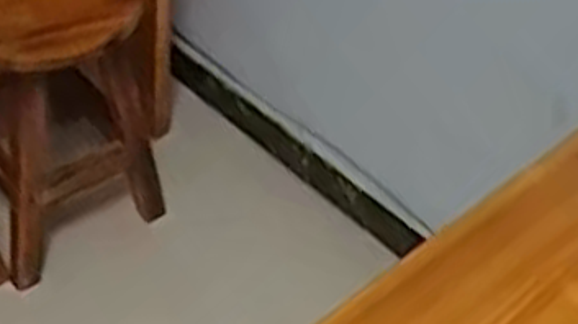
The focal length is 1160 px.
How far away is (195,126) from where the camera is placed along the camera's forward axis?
188.6cm

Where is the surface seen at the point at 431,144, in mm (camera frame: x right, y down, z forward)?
(210, -26, 1750)

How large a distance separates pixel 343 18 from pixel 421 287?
978 millimetres

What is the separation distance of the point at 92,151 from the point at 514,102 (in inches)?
23.54

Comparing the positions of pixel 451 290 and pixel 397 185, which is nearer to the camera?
pixel 451 290

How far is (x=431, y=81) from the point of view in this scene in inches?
68.60

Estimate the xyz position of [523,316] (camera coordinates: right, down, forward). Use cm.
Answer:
(16.7, 11.1, 85.5)

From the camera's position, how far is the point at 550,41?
161.3 cm

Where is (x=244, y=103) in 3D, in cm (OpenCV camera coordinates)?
(-7.2, -9.5, 189.0)

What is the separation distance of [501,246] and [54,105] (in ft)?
2.935

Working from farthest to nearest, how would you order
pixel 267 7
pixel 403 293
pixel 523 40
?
pixel 267 7 → pixel 523 40 → pixel 403 293

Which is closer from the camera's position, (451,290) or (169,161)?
(451,290)

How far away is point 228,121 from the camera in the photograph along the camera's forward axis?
1881 mm

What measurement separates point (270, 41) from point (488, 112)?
1.222 feet

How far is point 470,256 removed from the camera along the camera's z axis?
88.2 centimetres

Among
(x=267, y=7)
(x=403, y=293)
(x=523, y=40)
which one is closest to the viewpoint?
(x=403, y=293)

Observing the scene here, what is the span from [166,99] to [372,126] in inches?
13.39

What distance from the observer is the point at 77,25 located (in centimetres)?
145.2

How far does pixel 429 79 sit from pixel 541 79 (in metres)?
0.181

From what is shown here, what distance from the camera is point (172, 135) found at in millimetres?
1866

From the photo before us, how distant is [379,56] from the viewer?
177.3 centimetres

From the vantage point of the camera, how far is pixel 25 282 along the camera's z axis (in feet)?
5.288

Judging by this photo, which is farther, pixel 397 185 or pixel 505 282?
pixel 397 185
